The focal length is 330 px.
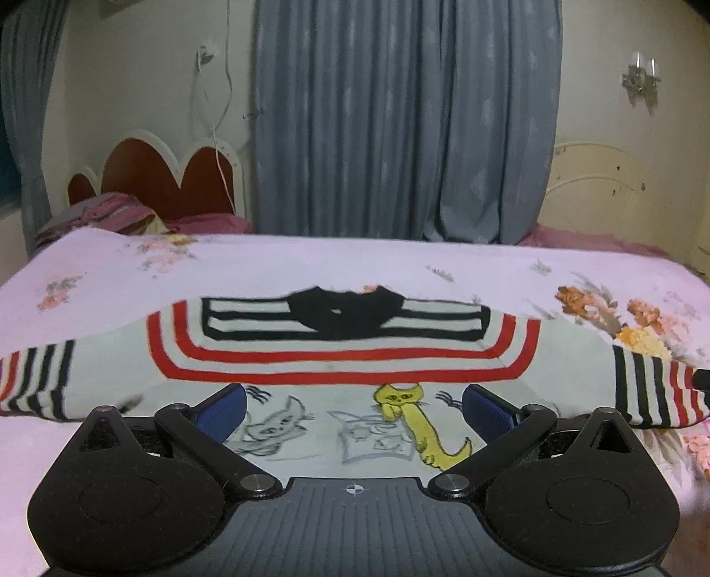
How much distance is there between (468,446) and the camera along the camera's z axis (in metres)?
0.253

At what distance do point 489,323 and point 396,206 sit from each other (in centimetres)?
128.3

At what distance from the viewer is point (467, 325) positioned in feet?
1.333

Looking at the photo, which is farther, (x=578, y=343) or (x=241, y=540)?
(x=578, y=343)

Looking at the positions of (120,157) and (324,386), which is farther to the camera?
(120,157)

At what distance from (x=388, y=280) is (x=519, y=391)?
0.267 m

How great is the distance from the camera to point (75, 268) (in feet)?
1.633

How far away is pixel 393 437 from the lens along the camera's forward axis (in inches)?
10.47

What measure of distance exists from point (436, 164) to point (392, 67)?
517 millimetres

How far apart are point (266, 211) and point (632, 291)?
154.4 centimetres

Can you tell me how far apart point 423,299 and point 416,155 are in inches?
48.21

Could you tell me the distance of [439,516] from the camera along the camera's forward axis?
52 millimetres

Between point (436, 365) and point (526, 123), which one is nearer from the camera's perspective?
point (436, 365)

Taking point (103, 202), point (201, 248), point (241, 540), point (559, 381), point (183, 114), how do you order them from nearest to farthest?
1. point (241, 540)
2. point (559, 381)
3. point (201, 248)
4. point (103, 202)
5. point (183, 114)

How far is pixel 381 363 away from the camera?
1.145 ft

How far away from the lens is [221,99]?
134.4 cm

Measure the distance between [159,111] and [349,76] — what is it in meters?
1.050

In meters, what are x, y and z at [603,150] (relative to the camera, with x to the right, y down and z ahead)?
(1.399, -0.874, 1.289)

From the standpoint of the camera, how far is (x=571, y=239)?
149.6 centimetres

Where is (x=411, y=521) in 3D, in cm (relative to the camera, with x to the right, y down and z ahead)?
(1.1, 3.9, 5.1)

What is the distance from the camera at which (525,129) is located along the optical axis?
1266mm

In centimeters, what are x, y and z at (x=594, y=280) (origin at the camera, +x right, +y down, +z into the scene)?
(48.4, -5.4, 53.1)

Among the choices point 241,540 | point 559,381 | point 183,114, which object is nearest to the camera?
point 241,540
